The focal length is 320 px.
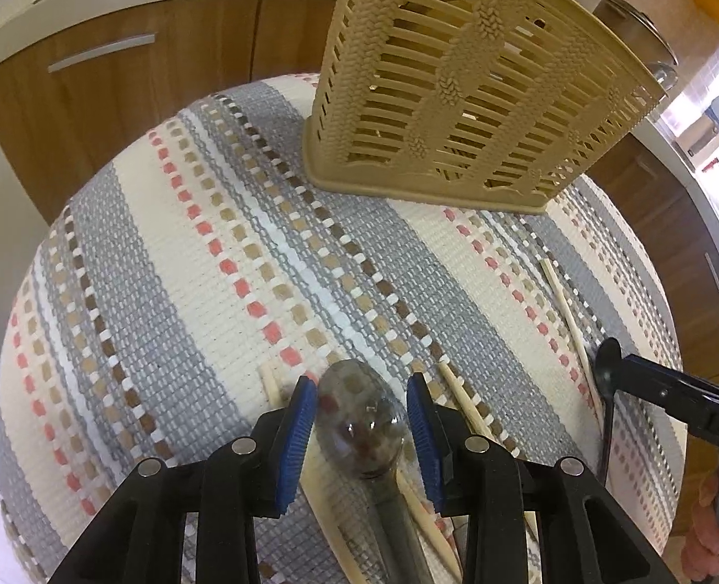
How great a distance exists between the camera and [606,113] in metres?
0.118

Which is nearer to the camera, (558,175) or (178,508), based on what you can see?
(178,508)

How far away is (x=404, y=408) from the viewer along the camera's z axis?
0.135 m

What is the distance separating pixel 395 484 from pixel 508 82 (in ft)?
0.595

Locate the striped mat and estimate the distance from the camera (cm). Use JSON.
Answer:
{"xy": [166, 253], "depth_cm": 13.5}

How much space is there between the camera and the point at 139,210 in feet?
0.455

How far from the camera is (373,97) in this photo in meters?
0.121

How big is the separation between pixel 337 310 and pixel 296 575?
12.2 cm

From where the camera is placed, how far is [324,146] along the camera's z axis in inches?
5.87

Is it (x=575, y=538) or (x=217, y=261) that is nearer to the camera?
(x=575, y=538)

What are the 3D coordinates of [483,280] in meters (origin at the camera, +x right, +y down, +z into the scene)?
(0.071, -0.007, 0.176)

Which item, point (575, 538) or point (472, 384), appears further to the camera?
point (472, 384)

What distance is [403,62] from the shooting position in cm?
10.4

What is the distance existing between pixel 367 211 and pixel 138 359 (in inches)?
5.39

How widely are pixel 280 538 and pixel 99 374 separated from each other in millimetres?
105

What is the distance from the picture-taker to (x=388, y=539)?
104 millimetres

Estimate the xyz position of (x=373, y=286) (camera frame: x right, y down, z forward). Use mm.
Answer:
(7, -3, 156)

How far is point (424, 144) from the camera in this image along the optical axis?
14.7cm
